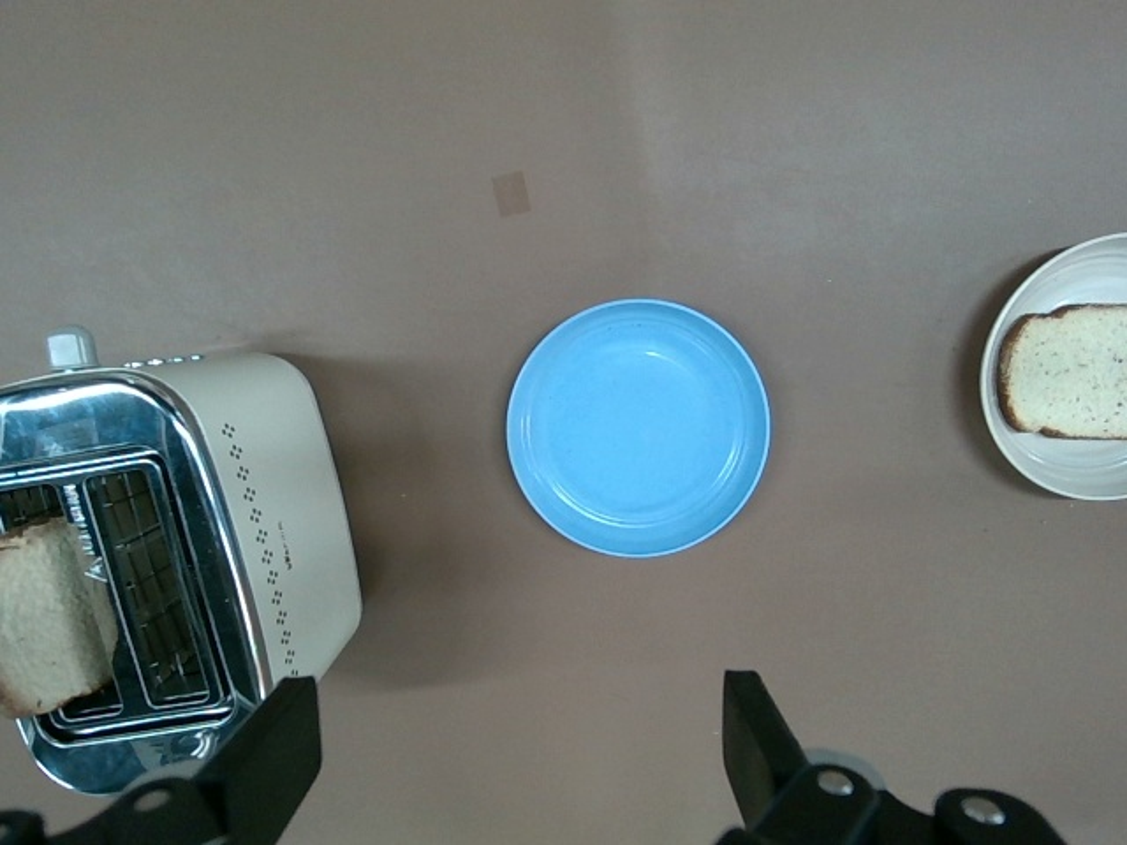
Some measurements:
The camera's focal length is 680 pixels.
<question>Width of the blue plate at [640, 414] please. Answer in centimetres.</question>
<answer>19.8 centimetres.</answer>
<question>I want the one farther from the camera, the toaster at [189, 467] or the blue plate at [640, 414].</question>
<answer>The blue plate.</answer>
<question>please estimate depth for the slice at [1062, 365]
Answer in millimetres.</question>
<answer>506 millimetres.</answer>
